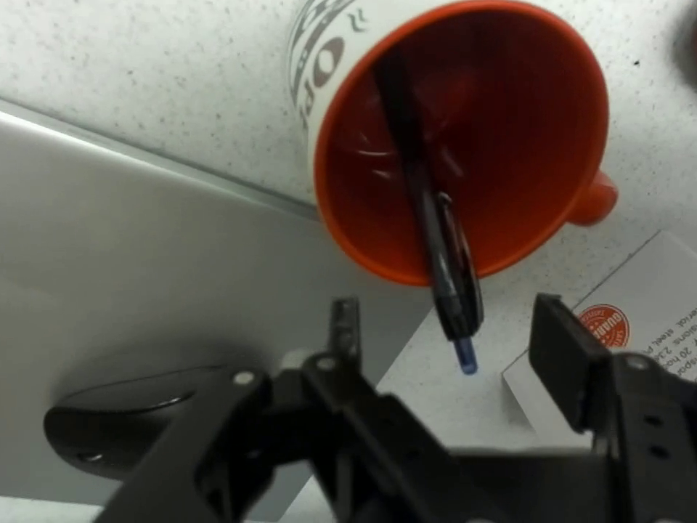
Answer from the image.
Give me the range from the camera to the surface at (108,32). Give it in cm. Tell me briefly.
Its depth is about 19.7 cm.

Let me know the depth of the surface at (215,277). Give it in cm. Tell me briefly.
Estimated at 24.5 cm.

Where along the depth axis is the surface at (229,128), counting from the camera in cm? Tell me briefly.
Around 22.5 cm.

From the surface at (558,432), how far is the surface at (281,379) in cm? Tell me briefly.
22.4 cm

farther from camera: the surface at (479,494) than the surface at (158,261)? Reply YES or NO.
NO

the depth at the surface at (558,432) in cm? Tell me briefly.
It's about 29.5 cm away.

